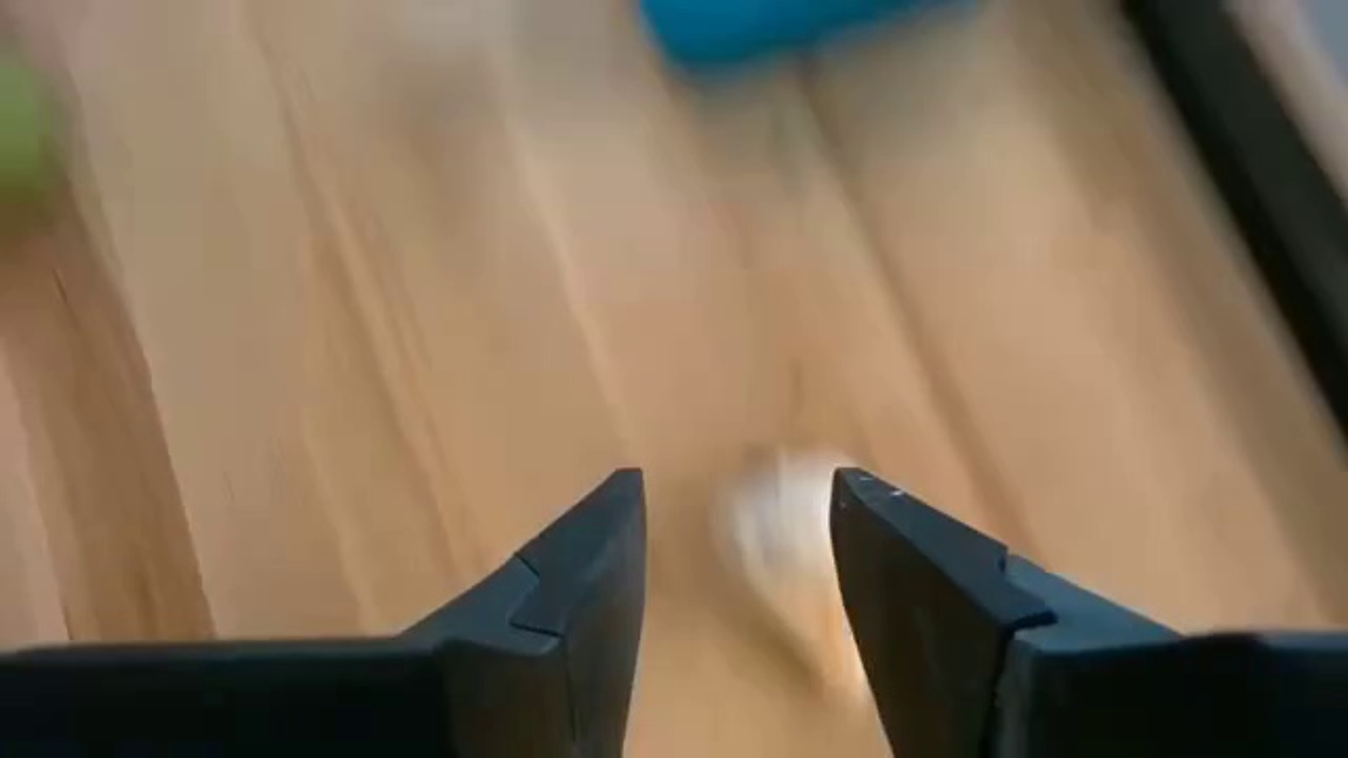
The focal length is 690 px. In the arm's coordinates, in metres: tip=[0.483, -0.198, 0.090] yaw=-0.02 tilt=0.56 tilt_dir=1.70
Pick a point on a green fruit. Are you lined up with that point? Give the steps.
Green fruit: pixel (26, 106)
Where the gripper would land: (751, 504)
Offset right in the picture: about -0.232 m
Offset up in the picture: about 0.123 m
Picture right, in the arm's axes = (cos(yaw), sin(yaw)) = (cos(-0.02), sin(-0.02)) = (1.000, -0.020)
Picture up, in the arm's axes = (-sin(yaw), cos(yaw)) = (0.020, 1.000)
Move = offset right * picture right + offset up * picture up = -0.232 * (1.000, -0.020) + 0.123 * (0.020, 1.000) = (-0.230, 0.128) m
New position = tip + move = (0.483, -0.198) + (-0.230, 0.128) = (0.253, -0.070) m
Length of the move = sqrt((-0.230)^2 + 0.128^2) = 0.263 m
Lined up (within 0.02 m)? 0.263 >= 0.02, so no
